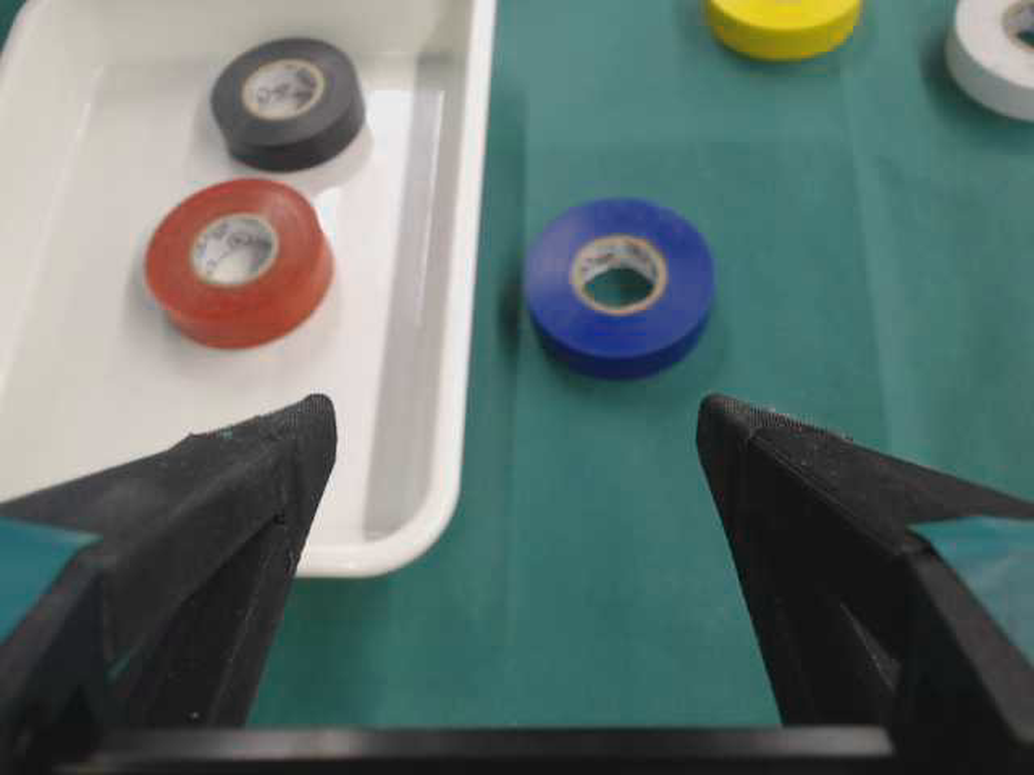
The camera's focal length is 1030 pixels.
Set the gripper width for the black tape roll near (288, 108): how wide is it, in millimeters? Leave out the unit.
65
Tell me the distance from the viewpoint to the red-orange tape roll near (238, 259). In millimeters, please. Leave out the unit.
441
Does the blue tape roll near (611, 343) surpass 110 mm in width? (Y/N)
N
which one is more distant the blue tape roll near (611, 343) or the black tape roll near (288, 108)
black tape roll
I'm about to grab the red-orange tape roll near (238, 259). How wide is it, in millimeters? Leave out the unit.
71
